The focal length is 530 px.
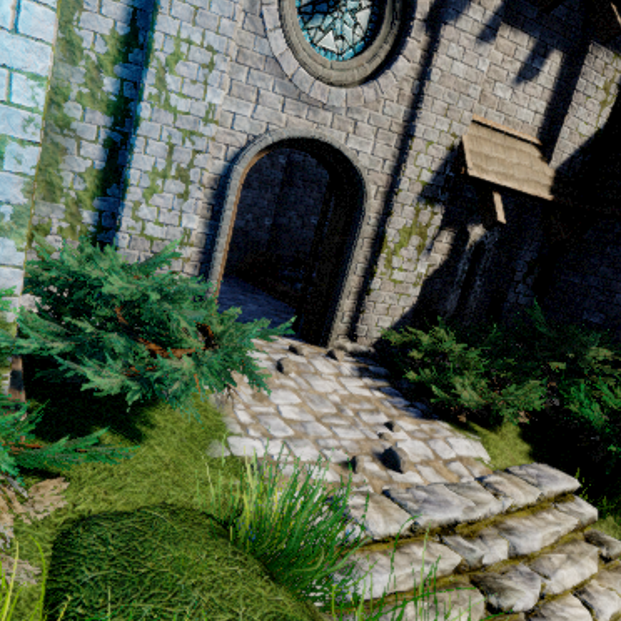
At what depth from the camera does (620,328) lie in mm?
9380

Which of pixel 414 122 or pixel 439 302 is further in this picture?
pixel 439 302

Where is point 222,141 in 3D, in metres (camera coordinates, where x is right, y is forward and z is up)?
(-1.11, 6.54, 2.09)

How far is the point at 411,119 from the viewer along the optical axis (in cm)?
786

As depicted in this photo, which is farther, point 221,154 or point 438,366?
point 438,366

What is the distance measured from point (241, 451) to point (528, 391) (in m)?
4.56

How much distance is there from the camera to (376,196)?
7952 mm

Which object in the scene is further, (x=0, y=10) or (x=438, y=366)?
(x=438, y=366)

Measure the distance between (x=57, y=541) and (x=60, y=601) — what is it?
45cm

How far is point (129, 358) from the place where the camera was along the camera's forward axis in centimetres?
360

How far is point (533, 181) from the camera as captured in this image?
9.08 meters

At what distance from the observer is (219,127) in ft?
21.2

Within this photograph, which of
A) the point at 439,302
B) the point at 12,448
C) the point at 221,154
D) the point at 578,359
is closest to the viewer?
the point at 12,448

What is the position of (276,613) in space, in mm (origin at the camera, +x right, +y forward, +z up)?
(-190, 2740, -1569)

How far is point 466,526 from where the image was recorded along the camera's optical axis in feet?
16.8

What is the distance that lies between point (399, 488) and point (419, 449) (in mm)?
866

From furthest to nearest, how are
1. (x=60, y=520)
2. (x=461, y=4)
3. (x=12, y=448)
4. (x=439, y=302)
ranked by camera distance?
(x=439, y=302) → (x=461, y=4) → (x=12, y=448) → (x=60, y=520)

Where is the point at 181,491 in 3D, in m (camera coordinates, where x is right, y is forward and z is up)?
(-1.01, 3.98, -1.39)

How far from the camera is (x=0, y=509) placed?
276cm

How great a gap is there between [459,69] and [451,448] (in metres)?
5.24

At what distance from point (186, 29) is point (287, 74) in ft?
4.56

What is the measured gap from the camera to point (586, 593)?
5487 millimetres

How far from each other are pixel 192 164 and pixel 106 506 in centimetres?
424
